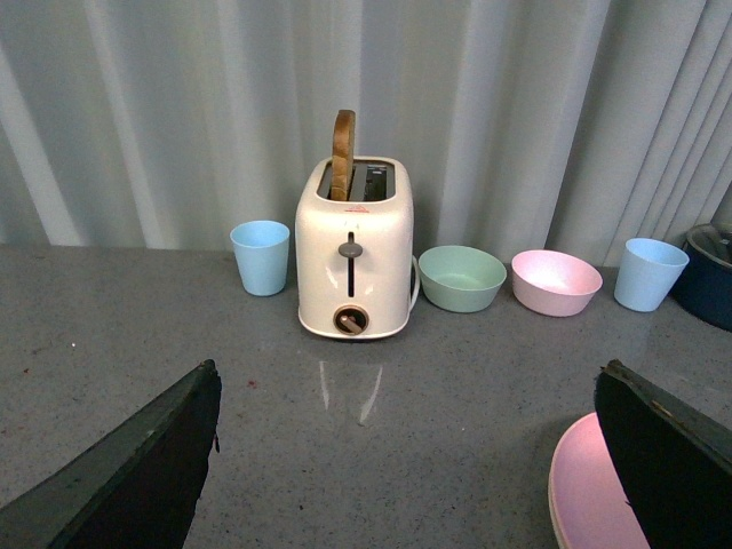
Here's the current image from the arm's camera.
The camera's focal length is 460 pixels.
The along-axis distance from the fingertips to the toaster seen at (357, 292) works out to 342 mm.
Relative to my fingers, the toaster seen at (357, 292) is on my left.
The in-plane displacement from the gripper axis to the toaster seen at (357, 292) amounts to 17 mm left and 186 mm down.
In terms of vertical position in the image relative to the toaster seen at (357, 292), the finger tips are further down.
